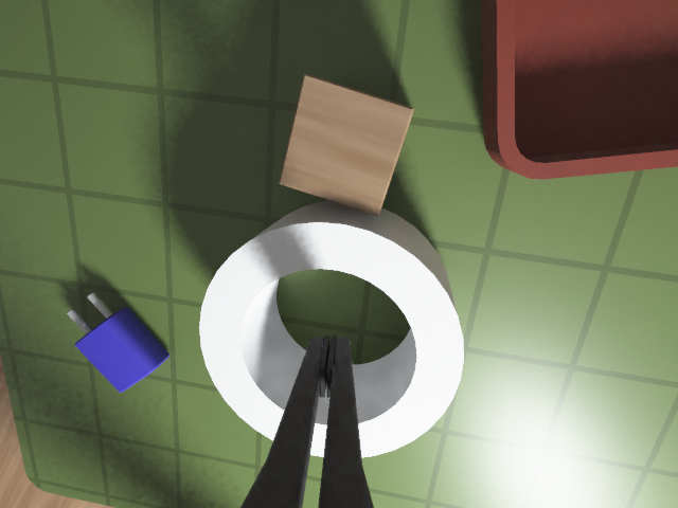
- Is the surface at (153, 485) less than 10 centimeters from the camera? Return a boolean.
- False
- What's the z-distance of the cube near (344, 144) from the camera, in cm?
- About 14.4 centimeters.
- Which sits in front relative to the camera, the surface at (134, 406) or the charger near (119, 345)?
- The charger near (119, 345), by the look of it.
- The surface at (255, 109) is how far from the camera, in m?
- Somewhere near 0.187 meters.
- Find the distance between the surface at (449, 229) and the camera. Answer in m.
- 0.188 meters, roughly.
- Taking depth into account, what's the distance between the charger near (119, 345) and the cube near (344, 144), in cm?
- ~17.1 centimeters
